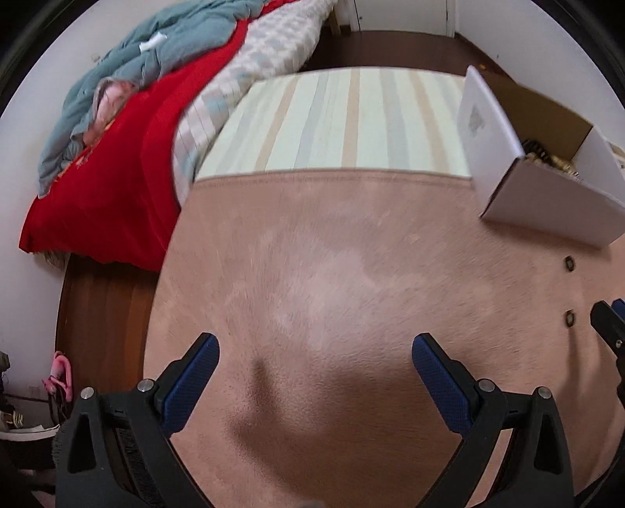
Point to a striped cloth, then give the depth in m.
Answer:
(343, 117), 0.212 m

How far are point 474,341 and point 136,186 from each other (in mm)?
391

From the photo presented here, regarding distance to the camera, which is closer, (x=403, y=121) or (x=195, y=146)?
(x=403, y=121)

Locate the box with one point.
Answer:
(546, 211)

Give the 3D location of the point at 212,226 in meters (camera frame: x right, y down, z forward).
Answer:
(-0.090, -0.034, 0.196)

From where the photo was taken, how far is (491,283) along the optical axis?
132 millimetres

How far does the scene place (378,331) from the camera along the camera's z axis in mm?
140

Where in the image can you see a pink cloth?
[331,273]

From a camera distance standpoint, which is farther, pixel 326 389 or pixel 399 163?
pixel 399 163

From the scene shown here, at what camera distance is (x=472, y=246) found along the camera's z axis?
0.471 ft

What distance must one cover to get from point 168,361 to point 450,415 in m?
0.200

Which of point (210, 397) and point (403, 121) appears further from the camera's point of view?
point (403, 121)

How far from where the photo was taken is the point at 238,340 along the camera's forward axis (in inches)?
6.17

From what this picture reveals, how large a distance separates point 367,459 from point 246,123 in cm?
33.9

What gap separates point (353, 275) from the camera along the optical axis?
6.14 inches

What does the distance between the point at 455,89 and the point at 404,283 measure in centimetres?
27.2

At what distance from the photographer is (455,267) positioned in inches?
5.59

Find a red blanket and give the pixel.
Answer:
(116, 168)

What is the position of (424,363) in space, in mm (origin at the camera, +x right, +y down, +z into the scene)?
(51, 46, 97)

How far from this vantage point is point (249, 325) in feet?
0.521

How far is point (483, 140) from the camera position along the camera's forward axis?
12.6 centimetres
